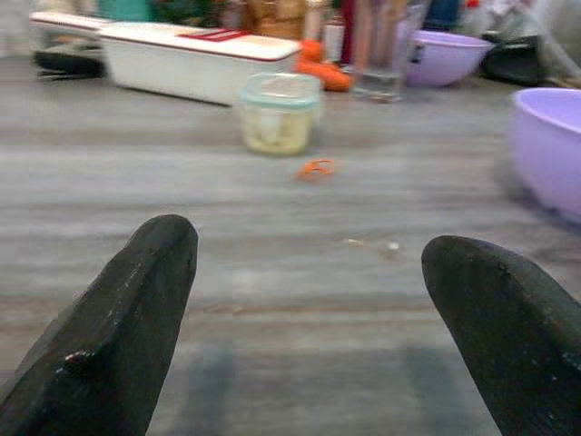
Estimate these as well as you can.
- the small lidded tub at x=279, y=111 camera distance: 27 cm
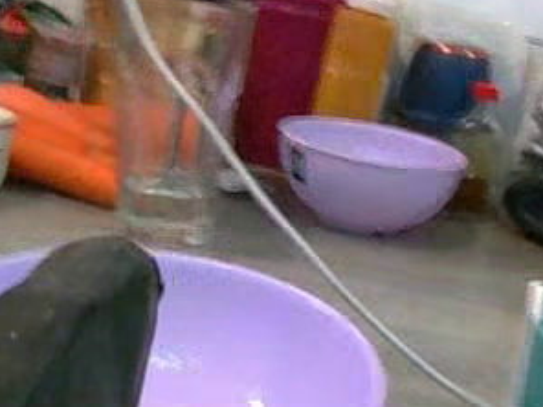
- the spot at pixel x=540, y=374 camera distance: 19 cm
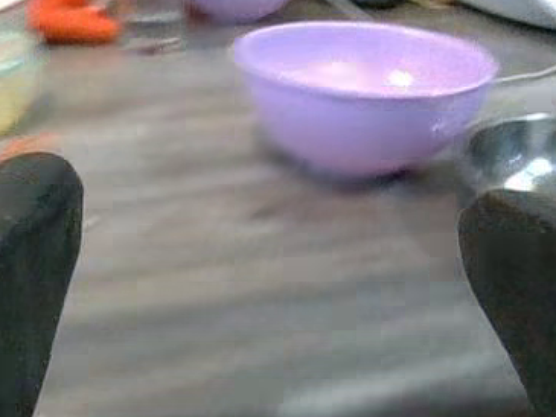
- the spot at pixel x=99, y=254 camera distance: 28 cm
